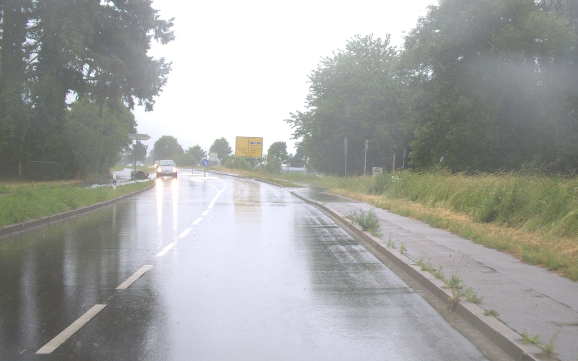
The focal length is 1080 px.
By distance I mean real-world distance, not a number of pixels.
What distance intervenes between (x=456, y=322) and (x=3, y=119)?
50.2 m

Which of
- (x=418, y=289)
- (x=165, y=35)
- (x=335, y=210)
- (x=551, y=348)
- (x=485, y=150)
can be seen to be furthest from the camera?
(x=485, y=150)

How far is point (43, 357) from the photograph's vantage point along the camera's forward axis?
8.57 meters

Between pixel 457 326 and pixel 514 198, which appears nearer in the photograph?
pixel 457 326

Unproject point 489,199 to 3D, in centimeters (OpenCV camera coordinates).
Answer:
(480, 44, 2593)

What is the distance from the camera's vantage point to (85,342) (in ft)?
30.1

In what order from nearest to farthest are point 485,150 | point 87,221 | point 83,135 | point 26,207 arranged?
1. point 26,207
2. point 87,221
3. point 83,135
4. point 485,150

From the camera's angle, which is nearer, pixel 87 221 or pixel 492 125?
pixel 87 221

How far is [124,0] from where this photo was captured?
58.2 meters

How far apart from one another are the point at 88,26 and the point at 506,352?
171 feet

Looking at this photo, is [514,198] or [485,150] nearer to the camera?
[514,198]

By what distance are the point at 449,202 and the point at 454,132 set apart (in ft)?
140

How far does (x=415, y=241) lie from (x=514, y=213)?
144 inches

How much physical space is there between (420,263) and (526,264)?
5.00ft

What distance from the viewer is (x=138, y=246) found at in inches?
2400

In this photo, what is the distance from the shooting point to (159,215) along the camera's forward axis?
61227mm

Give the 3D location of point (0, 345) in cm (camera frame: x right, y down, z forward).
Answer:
(-240, 137, 901)

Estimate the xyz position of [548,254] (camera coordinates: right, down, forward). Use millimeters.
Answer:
(3786, 1067, 15818)

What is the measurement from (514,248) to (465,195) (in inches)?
455

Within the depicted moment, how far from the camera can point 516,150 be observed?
73.8 m

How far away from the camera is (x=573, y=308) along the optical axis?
11.2 metres

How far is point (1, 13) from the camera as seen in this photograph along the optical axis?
54262mm

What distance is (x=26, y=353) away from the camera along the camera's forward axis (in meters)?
8.71
